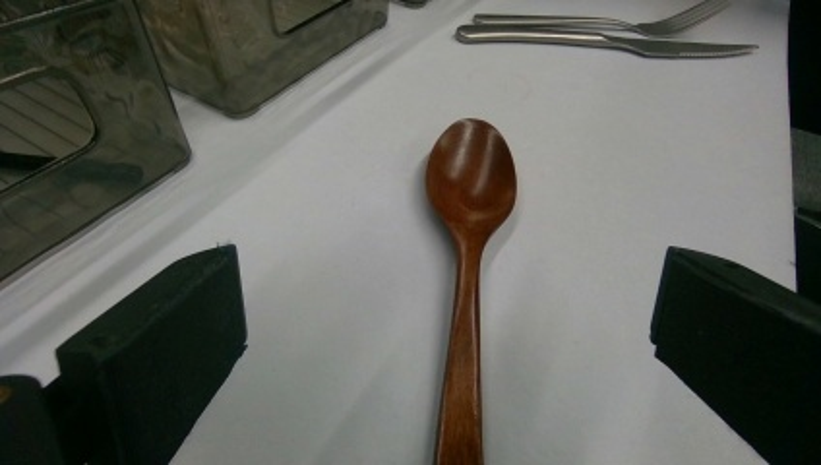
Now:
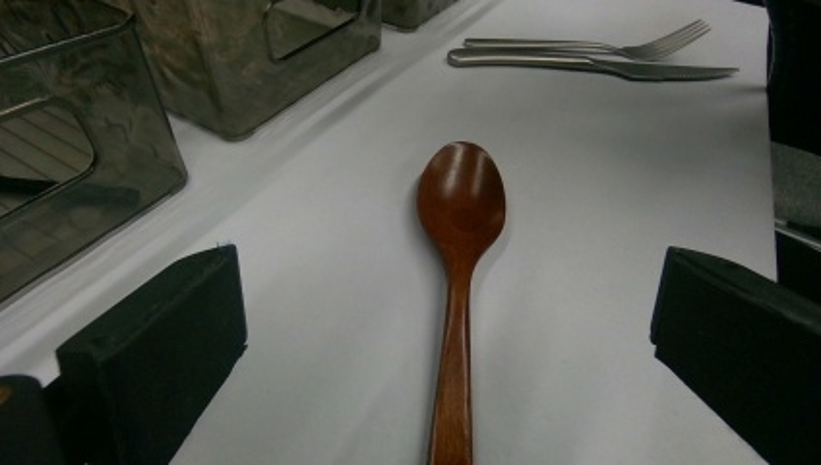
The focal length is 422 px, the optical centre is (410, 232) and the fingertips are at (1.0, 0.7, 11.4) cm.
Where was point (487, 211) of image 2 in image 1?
[497, 189]
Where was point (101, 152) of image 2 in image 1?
[102, 127]
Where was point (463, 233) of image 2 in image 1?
[473, 212]
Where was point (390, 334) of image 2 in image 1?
[398, 314]
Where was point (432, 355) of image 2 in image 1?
[441, 337]
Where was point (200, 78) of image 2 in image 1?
[202, 52]
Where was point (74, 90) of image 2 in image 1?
[72, 61]
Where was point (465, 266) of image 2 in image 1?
[475, 245]
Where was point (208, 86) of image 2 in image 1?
[210, 60]
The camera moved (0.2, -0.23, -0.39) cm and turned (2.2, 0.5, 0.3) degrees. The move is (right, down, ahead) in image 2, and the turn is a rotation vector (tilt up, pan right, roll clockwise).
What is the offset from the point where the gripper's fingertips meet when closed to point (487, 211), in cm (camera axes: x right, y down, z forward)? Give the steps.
In image 1: (497, 189)
Lens distortion: small
With the camera's turn undone = (497, 189) rotated by (-2.2, -0.5, -0.3) degrees = (493, 205)
Disparity in x = 493 - 487 = 6 px, too small to triangulate
Estimated depth: about 19.0 cm
Right of the camera = (x - centre x) * depth / focal length = (487 - 410) * 19.0 / 422 = 3.5 cm
Down from the camera = (y - centre y) * depth / focal length = (211 - 232) * 19.0 / 422 = -0.9 cm
From the fingertips = (right, down, depth) - fingertips = (3.5, -0.9, 19.0) - (1.0, 0.7, 11.4) = (2.5, -1.6, 7.6) cm
Would closing now pinch that exact spot? no
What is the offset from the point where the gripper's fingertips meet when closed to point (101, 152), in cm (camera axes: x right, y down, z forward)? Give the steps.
In image 1: (102, 127)
Lens distortion: small
With the camera's turn undone = (102, 127) rotated by (-2.2, -0.5, -0.3) degrees = (99, 145)
Disparity in y = 145 - 152 = -7 px, too small to triangulate
Estimated depth: about 16.2 cm
Right of the camera = (x - centre x) * depth / focal length = (101 - 410) * 16.2 / 422 = -11.9 cm
Down from the camera = (y - centre y) * depth / focal length = (152 - 232) * 16.2 / 422 = -3.1 cm
From the fingertips = (right, down, depth) - fingertips = (-11.9, -3.1, 16.2) - (1.0, 0.7, 11.4) = (-12.9, -3.8, 4.8) cm
Would closing now pinch that exact spot? no
